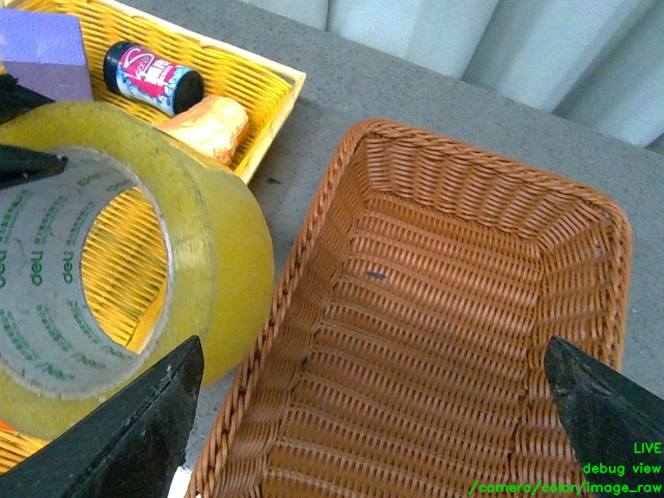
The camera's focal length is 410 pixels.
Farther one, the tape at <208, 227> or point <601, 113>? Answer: point <601, 113>
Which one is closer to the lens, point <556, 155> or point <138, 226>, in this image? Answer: point <138, 226>
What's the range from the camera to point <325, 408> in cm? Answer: roughly 30.0cm
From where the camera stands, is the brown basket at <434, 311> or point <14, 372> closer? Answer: point <14, 372>
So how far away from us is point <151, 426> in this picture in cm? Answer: roughly 7.5cm
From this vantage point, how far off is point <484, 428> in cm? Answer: roughly 30.5cm
